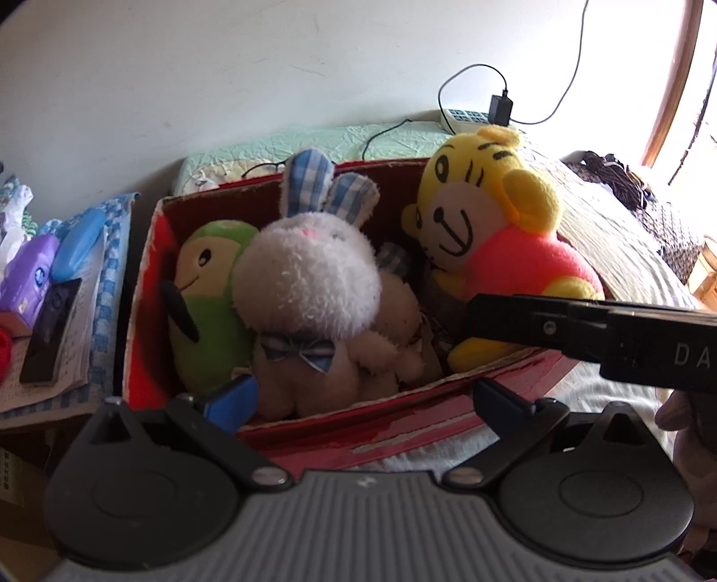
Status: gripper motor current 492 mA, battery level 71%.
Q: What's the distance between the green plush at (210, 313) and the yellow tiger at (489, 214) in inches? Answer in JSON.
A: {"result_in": 7}
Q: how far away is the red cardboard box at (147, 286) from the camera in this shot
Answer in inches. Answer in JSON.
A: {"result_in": 7}
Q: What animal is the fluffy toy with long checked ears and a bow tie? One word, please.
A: Rabbit
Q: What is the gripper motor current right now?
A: The gripper motor current is 492 mA.
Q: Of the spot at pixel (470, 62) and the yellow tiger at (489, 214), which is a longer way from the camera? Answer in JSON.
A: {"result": "spot at pixel (470, 62)"}
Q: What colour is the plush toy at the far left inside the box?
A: Green
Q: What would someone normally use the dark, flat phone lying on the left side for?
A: Making calls and sending messages
